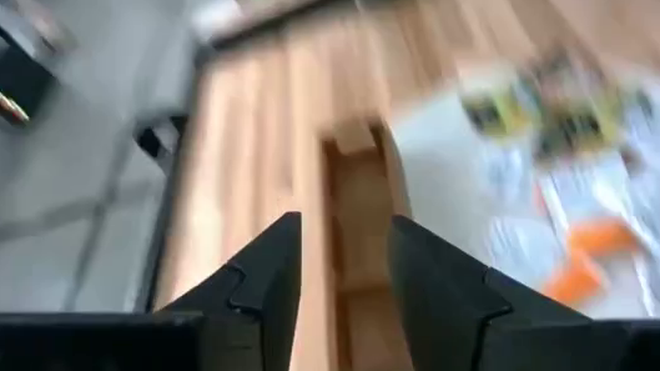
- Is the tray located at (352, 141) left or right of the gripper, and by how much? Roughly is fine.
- 3 cm right.
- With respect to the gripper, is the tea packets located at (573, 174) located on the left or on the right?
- Right.
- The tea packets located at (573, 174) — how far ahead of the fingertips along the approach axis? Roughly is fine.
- 23 cm.
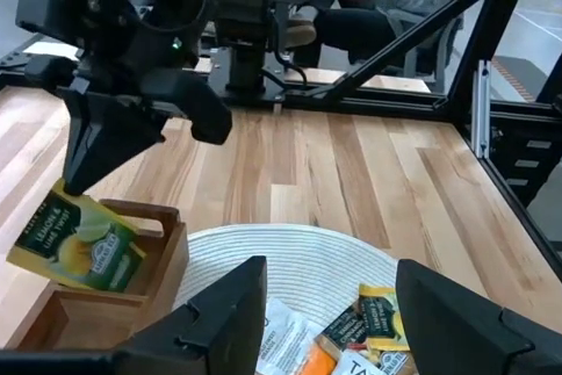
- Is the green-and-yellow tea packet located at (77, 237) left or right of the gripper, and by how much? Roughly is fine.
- 18 cm left.
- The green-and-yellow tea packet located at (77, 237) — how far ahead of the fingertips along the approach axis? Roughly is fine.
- 16 cm.
